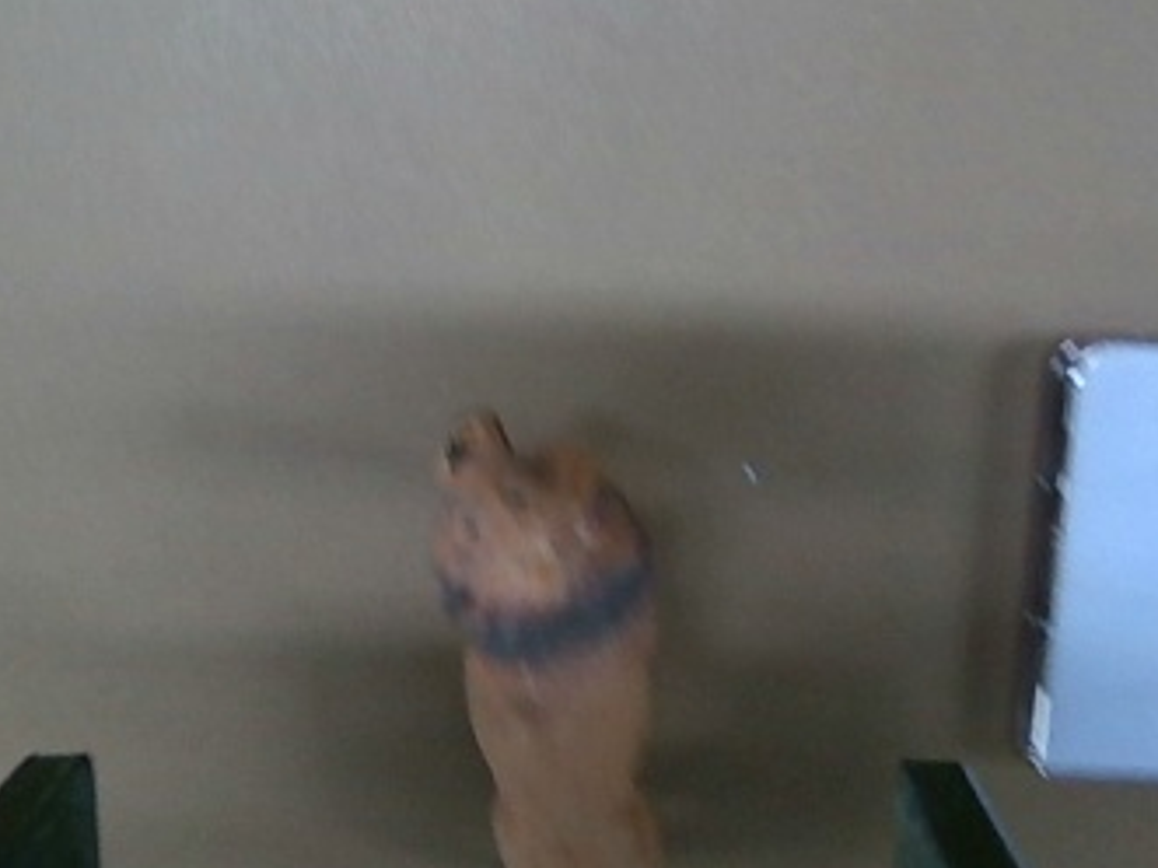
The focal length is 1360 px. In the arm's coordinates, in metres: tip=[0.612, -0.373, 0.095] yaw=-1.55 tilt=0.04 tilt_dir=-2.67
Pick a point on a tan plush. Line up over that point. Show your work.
Tan plush: pixel (540, 544)
Spot straight below the gripper: (512, 641)
Error right in the picture ≈ 0.004 m
Error up in the picture ≈ 0.017 m
Picture right, in the arm's axes = (cos(yaw), sin(yaw)) = (cos(-1.55), sin(-1.55)) = (0.021, -1.000)
Picture up, in the arm's axes = (-sin(yaw), cos(yaw)) = (1.000, 0.021)
Move = error right · picture right + error up · picture up = 0.004 · (0.021, -1.000) + 0.017 · (1.000, 0.021) = (0.017, -0.004) m
New position = tip + move = (0.612, -0.373) + (0.017, -0.004) = (0.629, -0.377) m
Distance to move = √(0.017² + (-0.004)²) = 0.017 m
Lined up before moving (within 0.02 m)? 0.017 < 0.02, so yes
